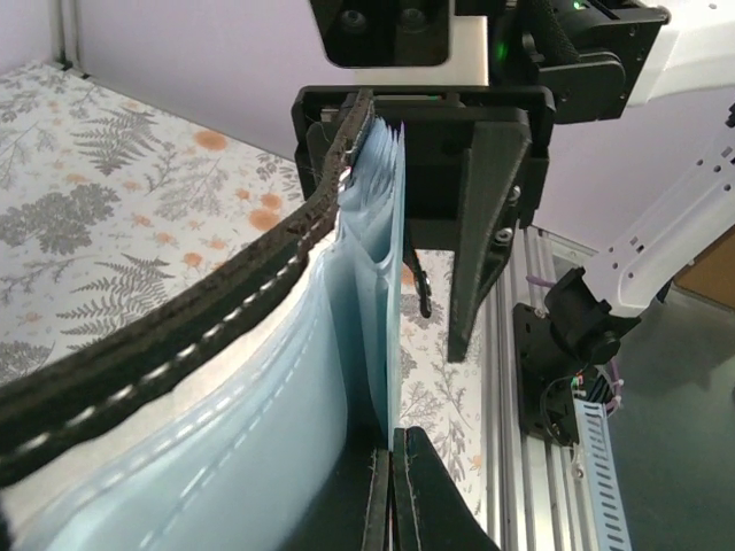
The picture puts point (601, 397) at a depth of 23.9 inches.
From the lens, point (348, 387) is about 3.5 inches away.
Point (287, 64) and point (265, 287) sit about 29.2 inches from each other.
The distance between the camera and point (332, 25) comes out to 6.3 inches.
